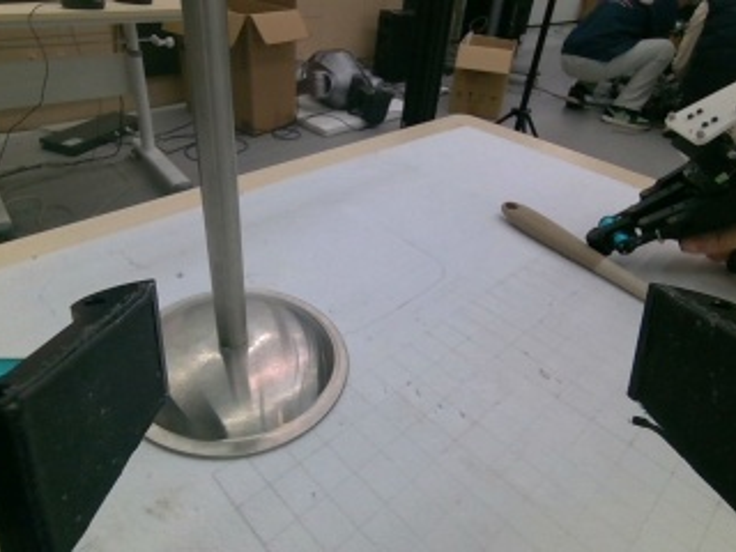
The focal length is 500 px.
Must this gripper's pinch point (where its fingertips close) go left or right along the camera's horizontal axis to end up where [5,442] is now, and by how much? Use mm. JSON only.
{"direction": "left", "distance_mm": 43}

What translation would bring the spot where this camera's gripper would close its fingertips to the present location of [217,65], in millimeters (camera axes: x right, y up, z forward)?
(-71, 100, 103)

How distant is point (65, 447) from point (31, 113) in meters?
2.58

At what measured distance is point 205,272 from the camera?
0.41m

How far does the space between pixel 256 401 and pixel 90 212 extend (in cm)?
162.0

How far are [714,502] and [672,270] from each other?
0.26m

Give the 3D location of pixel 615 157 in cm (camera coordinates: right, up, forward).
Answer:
(126.3, 60.7, 259.9)

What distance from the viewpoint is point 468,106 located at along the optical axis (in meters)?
2.82

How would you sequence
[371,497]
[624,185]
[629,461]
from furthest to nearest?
[624,185], [629,461], [371,497]

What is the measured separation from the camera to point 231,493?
25.5 cm

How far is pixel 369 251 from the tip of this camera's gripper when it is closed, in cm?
33.9

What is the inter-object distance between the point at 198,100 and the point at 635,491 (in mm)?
306

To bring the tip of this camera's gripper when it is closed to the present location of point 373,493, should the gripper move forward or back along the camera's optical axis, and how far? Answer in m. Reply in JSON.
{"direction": "forward", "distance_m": 0.150}

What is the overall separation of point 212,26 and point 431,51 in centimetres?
151.5

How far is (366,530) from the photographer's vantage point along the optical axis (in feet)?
0.81

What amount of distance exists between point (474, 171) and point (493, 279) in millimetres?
230

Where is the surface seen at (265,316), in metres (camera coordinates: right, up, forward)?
(-0.075, -0.029, 0.361)

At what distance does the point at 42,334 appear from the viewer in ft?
1.09

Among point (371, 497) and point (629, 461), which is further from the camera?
point (629, 461)

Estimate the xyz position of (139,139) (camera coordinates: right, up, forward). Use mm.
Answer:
(-966, 577, 2059)

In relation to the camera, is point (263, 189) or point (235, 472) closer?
point (235, 472)

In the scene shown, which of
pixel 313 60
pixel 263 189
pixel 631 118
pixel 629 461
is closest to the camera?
pixel 629 461

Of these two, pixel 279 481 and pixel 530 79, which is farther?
pixel 530 79

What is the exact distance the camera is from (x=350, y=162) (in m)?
0.61

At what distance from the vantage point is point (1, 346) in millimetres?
320

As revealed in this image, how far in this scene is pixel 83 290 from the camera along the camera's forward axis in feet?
1.23

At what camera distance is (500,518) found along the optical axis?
10.21 inches
